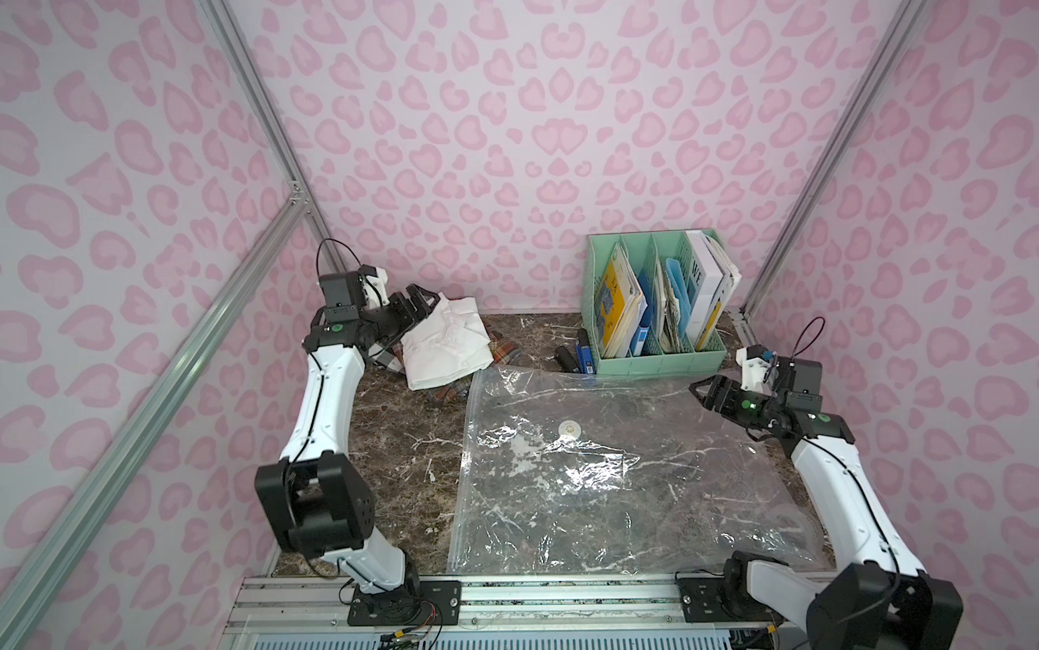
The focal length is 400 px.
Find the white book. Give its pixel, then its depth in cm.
(713, 278), 94.6 cm
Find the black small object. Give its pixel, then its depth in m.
(564, 358), 1.095 m
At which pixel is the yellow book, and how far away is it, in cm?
(620, 302), 96.6 cm
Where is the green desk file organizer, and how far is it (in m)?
(648, 299), 0.903 m
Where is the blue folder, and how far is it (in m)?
(647, 284), 1.057 m
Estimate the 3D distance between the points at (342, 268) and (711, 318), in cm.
99.4
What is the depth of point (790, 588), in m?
0.540
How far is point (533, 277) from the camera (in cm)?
118.3
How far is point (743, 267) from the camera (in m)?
1.156
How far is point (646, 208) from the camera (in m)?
1.025
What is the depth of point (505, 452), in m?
0.946
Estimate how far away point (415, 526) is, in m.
0.846
